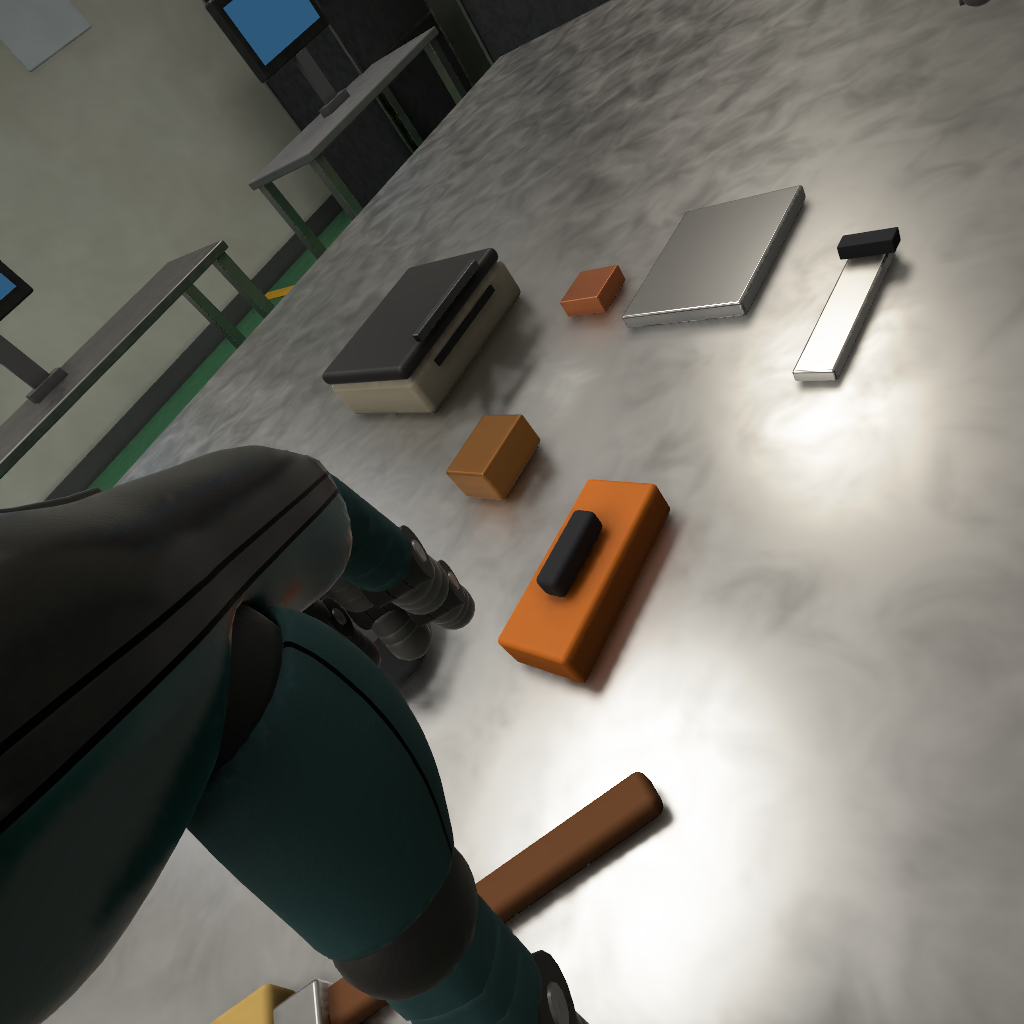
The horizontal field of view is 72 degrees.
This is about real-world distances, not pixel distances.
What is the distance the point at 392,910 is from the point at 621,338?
621 mm

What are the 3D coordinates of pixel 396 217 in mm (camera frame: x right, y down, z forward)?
(-217, -554, 1328)

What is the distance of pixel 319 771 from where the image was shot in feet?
0.275

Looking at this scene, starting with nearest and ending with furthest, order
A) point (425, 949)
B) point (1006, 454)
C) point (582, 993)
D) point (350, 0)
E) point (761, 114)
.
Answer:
1. point (425, 949)
2. point (582, 993)
3. point (1006, 454)
4. point (761, 114)
5. point (350, 0)

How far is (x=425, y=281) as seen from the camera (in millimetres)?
835

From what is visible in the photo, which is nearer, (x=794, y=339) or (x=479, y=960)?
(x=479, y=960)

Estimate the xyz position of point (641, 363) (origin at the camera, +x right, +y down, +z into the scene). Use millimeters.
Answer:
(114, -131, 621)

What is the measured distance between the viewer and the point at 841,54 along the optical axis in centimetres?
78.8

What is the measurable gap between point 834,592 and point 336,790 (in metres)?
0.365

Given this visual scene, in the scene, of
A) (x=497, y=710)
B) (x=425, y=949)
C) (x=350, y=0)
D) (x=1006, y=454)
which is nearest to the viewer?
(x=425, y=949)

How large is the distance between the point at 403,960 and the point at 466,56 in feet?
19.290

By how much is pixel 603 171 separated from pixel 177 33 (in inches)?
195.86

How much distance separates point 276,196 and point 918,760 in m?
3.966

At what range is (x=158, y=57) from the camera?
4.452m

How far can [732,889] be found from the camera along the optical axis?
32.5cm

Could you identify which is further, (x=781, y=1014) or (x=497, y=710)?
(x=497, y=710)

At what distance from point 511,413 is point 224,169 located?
5079 mm

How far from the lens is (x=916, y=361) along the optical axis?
461 mm

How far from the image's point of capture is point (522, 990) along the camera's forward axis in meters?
0.110

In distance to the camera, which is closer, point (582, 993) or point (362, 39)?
point (582, 993)

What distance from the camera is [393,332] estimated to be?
2.583 feet

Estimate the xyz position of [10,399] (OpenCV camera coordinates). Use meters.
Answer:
(-2.887, -0.648, 4.063)

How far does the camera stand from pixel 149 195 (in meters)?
4.486
